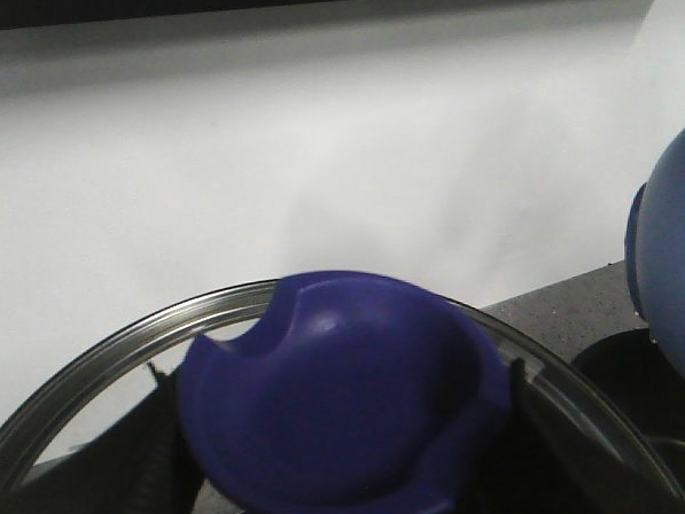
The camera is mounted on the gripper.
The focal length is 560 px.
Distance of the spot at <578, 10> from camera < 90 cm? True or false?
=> true
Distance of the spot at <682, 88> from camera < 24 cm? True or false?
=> false
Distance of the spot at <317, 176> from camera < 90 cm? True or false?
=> true
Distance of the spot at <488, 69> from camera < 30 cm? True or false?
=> false
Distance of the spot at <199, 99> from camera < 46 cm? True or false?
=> true
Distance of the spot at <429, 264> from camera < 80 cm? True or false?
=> true
